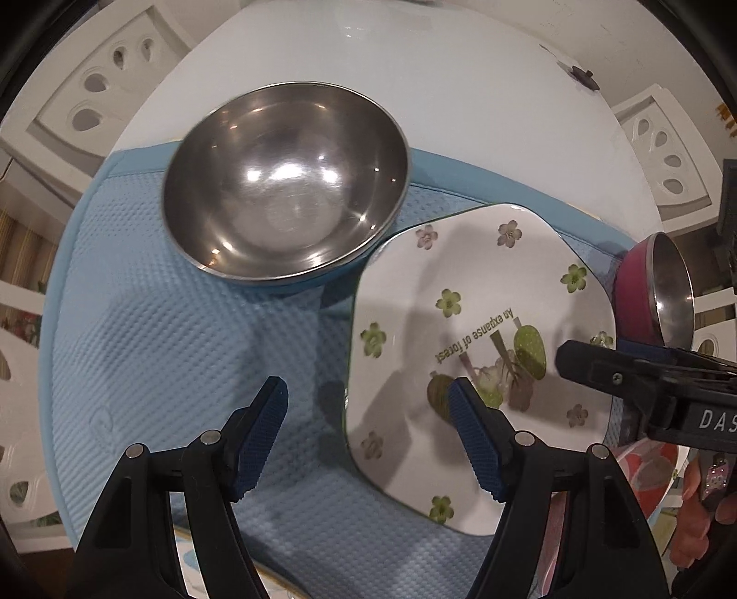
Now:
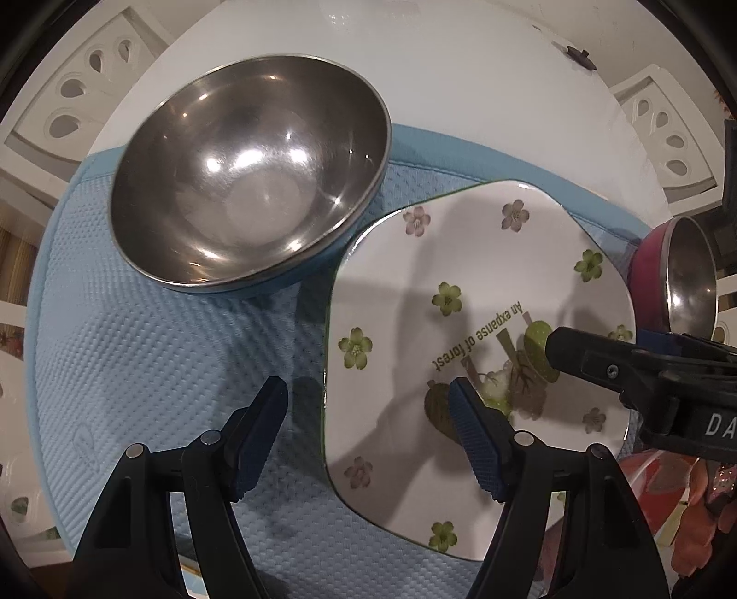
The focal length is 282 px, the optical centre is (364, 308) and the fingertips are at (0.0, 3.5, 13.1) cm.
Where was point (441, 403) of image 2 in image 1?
[441, 392]
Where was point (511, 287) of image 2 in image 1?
[503, 295]
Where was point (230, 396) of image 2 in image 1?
[250, 385]
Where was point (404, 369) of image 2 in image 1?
[411, 360]
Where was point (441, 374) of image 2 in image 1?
[442, 366]
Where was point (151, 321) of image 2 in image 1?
[184, 312]
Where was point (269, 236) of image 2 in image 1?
[300, 243]
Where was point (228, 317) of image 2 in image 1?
[259, 311]
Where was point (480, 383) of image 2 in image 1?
[475, 376]
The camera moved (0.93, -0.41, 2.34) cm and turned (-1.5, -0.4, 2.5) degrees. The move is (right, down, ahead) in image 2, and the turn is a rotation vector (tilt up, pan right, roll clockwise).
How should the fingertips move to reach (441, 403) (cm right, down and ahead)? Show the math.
In image 1: (441, 392)
Lens distortion: small
Without the rotation = (441, 392) rotated by (1.5, 0.4, -2.5) degrees = (446, 381)
Disparity in y = 381 − 403 = -22 px
Pixels from centre = 381 − 308 = 73 px
Depth = (focal length × move down − pixels from centre × move ahead) / disparity = (282 × (-0.41) − 73 × 2.34) / (-22) = (-115.62 − 170.82) / (-22) = -286.44 / (-22) = 13.0 cm
Right of the camera ≈ 3.8 cm
Down from the camera ≈ 4.7 cm
Offset = (right, down, depth) − fingertips = (3.8, 4.7, 13.0) − (0.0, 3.5, 13.1) = (3.8, 1.2, -0.1) cm
Is that point where the fingertips would close? maybe
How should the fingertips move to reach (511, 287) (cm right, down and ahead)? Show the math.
In image 1: (503, 295)
Lens distortion: too large to triangulate
Depth ≈ 13.1 cm
Right of the camera ≈ 7.5 cm
Down from the camera ≈ -1.1 cm
Offset = (right, down, depth) − fingertips = (7.5, -1.1, 13.1) − (0.0, 3.5, 13.1) = (7.5, -4.6, 0.0) cm
Is that point where the fingertips would close? no
